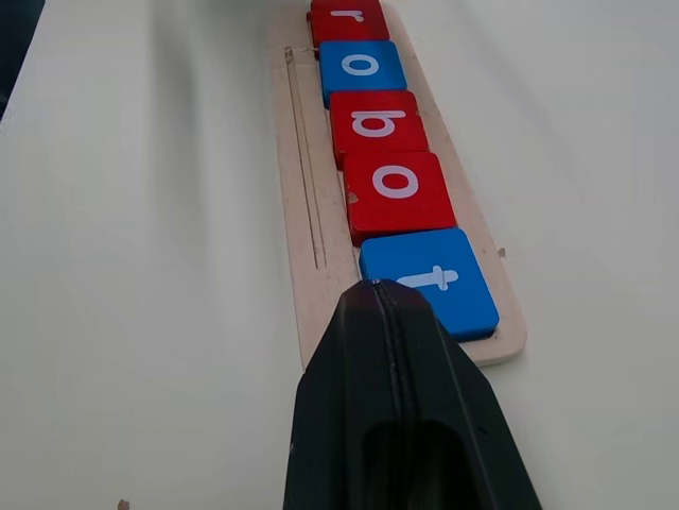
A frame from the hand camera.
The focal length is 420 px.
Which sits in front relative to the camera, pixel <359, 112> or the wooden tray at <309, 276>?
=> The wooden tray at <309, 276>
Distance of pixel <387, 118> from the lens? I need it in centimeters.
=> 13.5 cm
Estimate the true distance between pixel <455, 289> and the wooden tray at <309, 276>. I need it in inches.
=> 1.5 in
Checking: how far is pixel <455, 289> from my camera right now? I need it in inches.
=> 4.1 in
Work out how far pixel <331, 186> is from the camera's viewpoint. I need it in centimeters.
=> 12.6 cm
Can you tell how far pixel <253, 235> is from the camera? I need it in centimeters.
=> 12.6 cm
